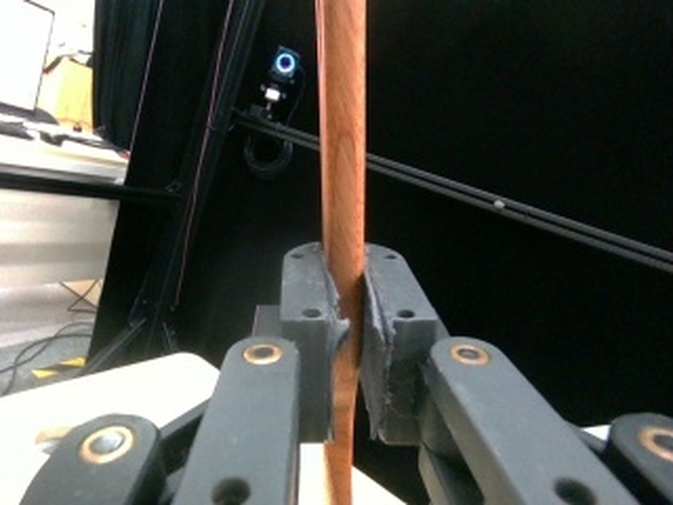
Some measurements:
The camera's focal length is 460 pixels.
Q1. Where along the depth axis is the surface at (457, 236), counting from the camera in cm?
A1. Around 116.1cm

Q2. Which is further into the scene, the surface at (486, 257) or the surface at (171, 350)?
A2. The surface at (171, 350)

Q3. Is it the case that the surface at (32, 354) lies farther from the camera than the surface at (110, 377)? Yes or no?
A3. Yes

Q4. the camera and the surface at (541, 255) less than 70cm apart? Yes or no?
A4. No

